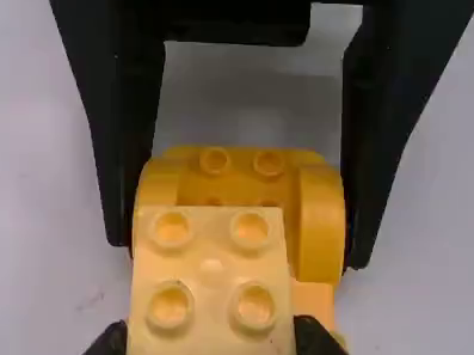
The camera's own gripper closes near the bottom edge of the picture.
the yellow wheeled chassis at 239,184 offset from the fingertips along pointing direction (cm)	4.4
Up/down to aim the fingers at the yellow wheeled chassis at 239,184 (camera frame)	up
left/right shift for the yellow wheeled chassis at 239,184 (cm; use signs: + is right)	0.7
